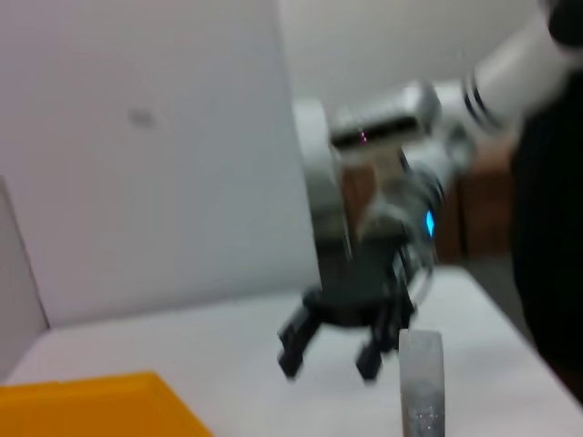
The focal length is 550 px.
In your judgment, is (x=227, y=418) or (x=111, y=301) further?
(x=111, y=301)

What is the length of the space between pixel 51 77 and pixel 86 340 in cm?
33.1

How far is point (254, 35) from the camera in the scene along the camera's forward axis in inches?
28.05

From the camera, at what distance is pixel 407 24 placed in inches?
79.04

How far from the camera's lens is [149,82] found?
716 mm

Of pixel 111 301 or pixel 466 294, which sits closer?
pixel 466 294

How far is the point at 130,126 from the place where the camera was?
73.3cm

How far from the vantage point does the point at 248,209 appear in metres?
0.791

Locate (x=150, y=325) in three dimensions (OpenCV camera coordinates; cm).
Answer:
(-16.9, 13.1, 70.1)

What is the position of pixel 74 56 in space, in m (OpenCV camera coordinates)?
(-0.262, -0.204, 0.694)

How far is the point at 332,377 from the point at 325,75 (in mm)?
1696

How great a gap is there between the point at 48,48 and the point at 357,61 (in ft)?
5.012

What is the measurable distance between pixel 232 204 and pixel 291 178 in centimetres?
9.2

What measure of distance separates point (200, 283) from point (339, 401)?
364 mm

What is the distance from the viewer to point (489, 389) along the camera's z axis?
0.491 meters

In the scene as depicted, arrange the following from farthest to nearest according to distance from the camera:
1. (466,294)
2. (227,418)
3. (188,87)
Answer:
(188,87) > (466,294) > (227,418)

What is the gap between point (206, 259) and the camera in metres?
0.809

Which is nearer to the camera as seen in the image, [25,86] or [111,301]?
[25,86]

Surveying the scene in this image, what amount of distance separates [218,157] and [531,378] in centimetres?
46.7

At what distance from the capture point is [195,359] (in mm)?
609

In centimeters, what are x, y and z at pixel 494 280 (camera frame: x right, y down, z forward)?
(53.3, 15.2, 142.8)

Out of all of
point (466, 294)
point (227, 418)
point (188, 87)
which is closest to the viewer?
point (227, 418)

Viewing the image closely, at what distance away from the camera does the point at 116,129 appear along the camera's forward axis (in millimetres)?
732
